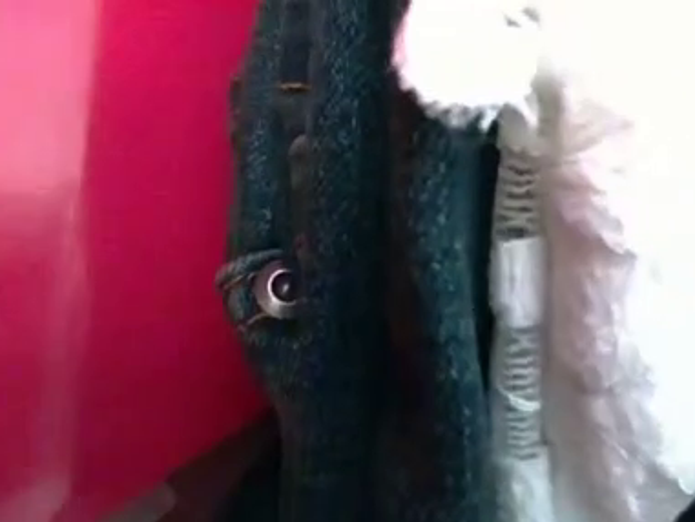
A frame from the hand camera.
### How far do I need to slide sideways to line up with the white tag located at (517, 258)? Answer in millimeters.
My estimate is 6 mm to the right.

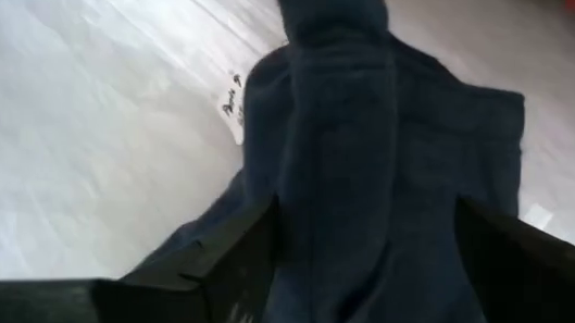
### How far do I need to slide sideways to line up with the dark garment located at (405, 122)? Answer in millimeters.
My estimate is 34 mm to the right.

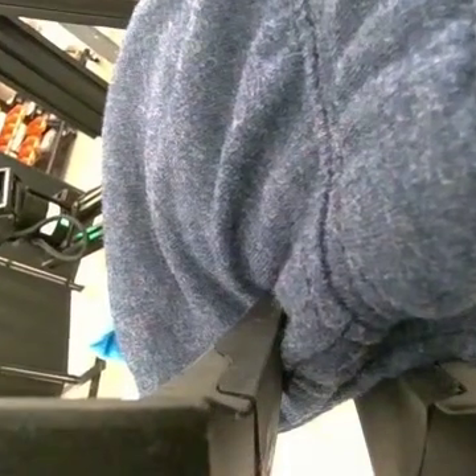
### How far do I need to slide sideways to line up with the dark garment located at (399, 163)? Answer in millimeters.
My estimate is 9 mm to the right.

